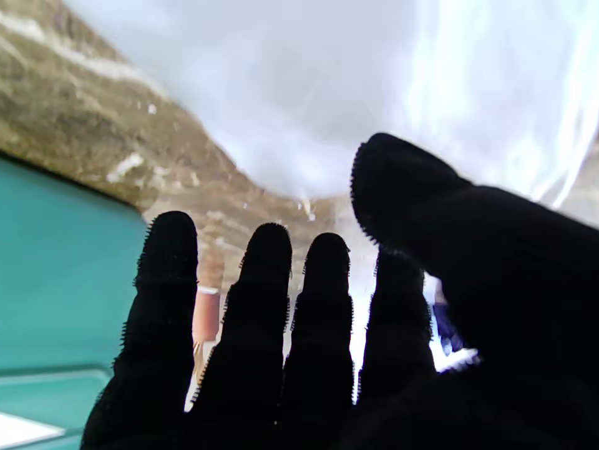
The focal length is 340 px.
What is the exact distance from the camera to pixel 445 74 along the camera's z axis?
0.341 feet

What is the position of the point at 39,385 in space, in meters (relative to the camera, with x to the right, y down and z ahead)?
(-0.110, 0.068, 0.148)

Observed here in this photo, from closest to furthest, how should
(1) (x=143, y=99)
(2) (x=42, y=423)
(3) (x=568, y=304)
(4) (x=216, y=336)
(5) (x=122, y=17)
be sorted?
(3) (x=568, y=304) < (5) (x=122, y=17) < (1) (x=143, y=99) < (2) (x=42, y=423) < (4) (x=216, y=336)

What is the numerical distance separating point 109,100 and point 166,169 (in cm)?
5.2

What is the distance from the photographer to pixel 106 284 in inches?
7.31

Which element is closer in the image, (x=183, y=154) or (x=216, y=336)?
(x=183, y=154)

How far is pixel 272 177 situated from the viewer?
177 millimetres

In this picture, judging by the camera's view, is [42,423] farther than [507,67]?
Yes

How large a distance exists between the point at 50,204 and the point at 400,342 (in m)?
0.174

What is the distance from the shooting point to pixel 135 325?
0.092 m

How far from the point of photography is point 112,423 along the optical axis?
0.079 metres

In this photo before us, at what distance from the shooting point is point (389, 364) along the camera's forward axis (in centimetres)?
8.7

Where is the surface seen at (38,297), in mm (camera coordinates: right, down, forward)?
(-116, 32, 155)

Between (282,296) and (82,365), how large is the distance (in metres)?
0.126

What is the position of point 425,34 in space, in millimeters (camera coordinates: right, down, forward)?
(35, -52, 91)

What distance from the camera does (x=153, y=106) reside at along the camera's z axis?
12.5 centimetres

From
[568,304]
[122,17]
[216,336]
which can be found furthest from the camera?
[216,336]

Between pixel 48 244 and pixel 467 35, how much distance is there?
0.624 feet

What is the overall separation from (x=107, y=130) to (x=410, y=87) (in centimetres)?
11.9

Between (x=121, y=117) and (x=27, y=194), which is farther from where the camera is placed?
(x=27, y=194)

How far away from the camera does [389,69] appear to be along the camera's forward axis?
0.338 feet

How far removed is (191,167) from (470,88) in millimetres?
126

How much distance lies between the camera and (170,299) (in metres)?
0.096
